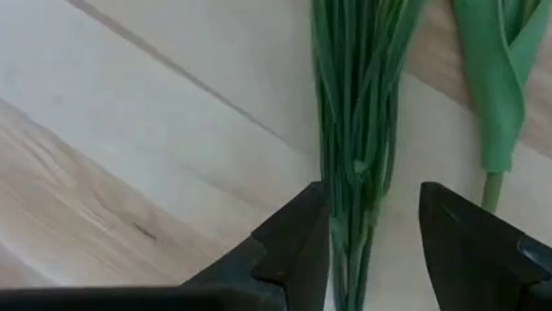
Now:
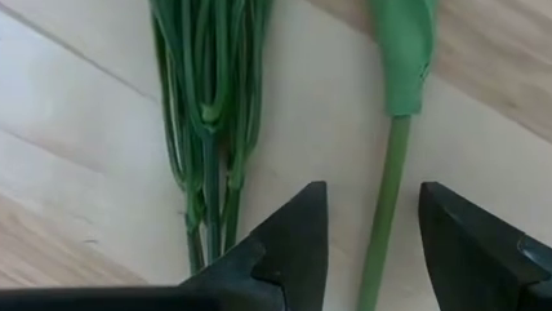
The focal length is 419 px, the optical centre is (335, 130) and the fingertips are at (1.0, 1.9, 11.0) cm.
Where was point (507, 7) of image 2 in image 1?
out of view
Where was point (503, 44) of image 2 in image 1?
out of view
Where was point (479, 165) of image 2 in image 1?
out of view
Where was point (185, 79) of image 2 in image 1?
[343, 139]
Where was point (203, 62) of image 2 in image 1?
[358, 128]
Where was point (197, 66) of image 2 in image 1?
[354, 130]
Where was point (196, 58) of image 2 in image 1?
[353, 125]
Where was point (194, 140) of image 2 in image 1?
[344, 184]
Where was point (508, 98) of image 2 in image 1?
out of view
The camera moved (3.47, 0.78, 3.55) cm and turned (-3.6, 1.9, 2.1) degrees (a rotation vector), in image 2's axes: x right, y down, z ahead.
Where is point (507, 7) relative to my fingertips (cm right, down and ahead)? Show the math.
In image 1: out of view, so can't triangulate
Estimated depth ≈ 11.3 cm
Right of the camera = (x - centre x) × depth / focal length = (507 - 335) × 11.3 / 419 = 4.6 cm
Down from the camera = (y - centre y) × depth / focal length = (7 - 130) × 11.3 / 419 = -3.3 cm
Offset = (right, down, depth) - fingertips = (4.6, -3.3, 11.3) - (1.0, 1.9, 11.0) = (3.6, -5.2, 0.3) cm
Between the fingers? no
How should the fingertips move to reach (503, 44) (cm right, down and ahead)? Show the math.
In image 1: out of view, so can't triangulate
Estimated depth ≈ 11.3 cm
Right of the camera = (x - centre x) × depth / focal length = (503 - 335) × 11.3 / 419 = 4.5 cm
Down from the camera = (y - centre y) × depth / focal length = (44 - 130) × 11.3 / 419 = -2.3 cm
Offset = (right, down, depth) - fingertips = (4.5, -2.3, 11.3) - (1.0, 1.9, 11.0) = (3.5, -4.2, 0.3) cm
Between the fingers? no
